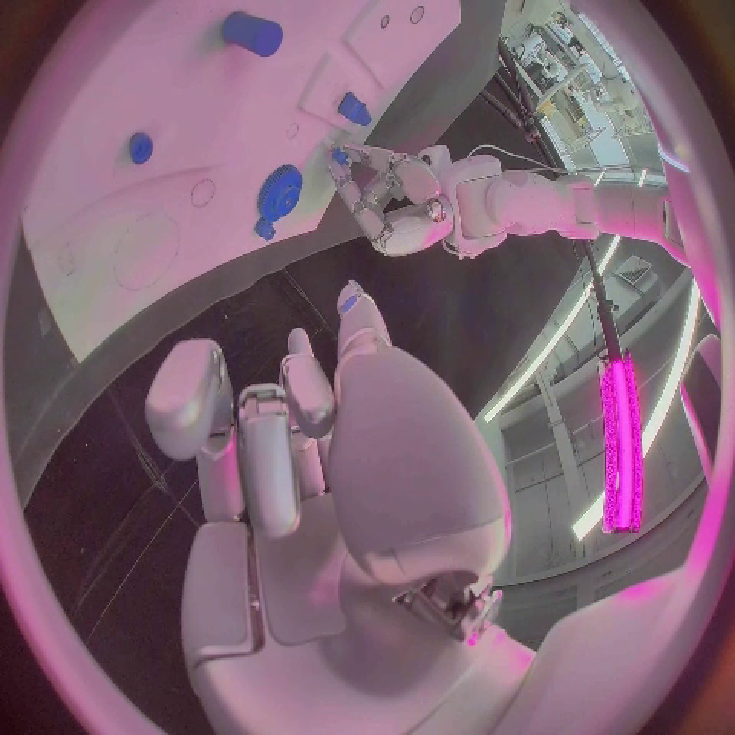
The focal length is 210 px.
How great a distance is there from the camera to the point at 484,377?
42.63 inches

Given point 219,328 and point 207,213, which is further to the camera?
point 219,328

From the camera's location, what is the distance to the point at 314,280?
962 mm

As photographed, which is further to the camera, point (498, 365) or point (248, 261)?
point (498, 365)

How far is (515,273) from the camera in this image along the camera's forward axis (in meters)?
0.801

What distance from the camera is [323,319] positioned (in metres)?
1.029

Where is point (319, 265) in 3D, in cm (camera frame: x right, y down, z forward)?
(-19.5, -38.4, 92.8)

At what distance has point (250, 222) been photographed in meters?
0.209

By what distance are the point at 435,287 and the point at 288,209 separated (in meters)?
0.829

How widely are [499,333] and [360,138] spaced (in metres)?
1.043

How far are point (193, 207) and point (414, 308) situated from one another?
93.9cm

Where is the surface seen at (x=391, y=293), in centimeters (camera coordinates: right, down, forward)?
(14.8, -27.8, 95.1)

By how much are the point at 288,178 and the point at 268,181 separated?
0.024 m

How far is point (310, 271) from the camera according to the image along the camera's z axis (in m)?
0.944

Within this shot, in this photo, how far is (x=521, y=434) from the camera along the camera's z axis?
244.7cm

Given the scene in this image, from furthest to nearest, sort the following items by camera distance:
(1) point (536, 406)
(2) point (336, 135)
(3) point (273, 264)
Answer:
(1) point (536, 406), (3) point (273, 264), (2) point (336, 135)

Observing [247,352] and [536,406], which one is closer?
[247,352]

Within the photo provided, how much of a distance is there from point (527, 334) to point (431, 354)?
58.3 centimetres

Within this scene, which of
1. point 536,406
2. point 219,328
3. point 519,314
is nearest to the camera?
point 219,328

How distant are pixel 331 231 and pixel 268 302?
1.656ft

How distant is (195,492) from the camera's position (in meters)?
0.508

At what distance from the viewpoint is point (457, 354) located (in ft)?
3.348

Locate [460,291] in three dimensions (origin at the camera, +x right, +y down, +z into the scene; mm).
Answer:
(477, -286, 894)
